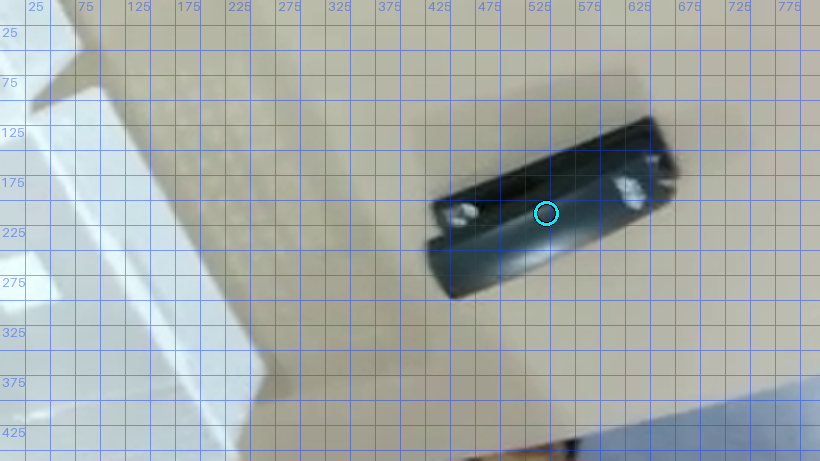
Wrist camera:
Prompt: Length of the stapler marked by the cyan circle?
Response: About 11.8 centimetres.

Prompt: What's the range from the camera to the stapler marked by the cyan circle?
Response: About 46.8 centimetres.

